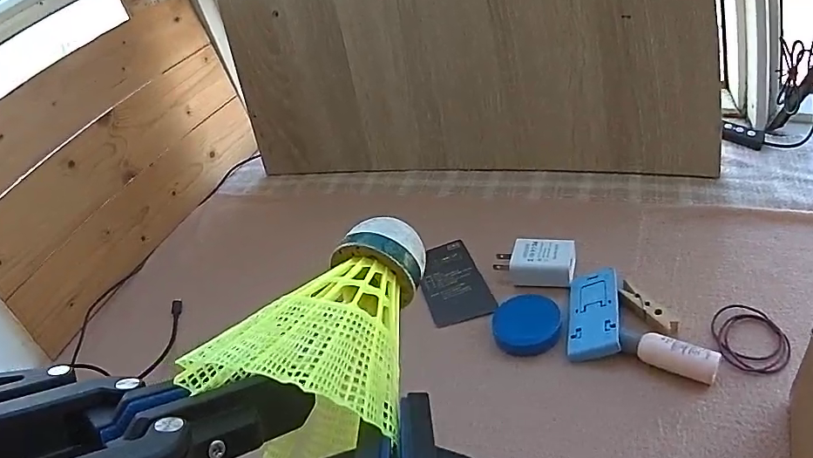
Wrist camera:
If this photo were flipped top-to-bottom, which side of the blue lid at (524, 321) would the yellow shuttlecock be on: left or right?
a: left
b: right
a

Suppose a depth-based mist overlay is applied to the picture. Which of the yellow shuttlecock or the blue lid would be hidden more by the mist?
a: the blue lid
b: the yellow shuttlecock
a

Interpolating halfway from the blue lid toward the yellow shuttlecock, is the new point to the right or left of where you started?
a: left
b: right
a

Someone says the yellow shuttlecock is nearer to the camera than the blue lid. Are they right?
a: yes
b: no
a

